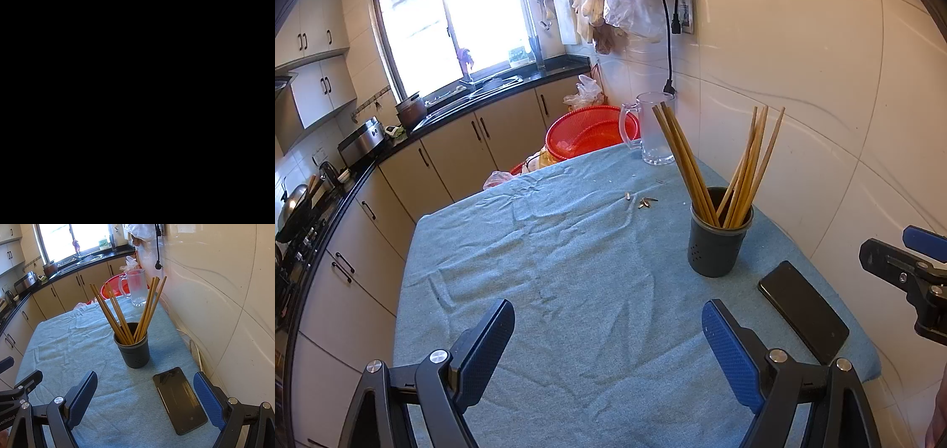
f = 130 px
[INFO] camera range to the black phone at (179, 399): 27.0 centimetres
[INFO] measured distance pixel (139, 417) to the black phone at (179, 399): 9.9 centimetres
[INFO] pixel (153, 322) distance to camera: 48.2 centimetres
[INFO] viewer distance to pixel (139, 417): 26.2 centimetres
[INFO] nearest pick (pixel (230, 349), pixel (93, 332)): pixel (230, 349)
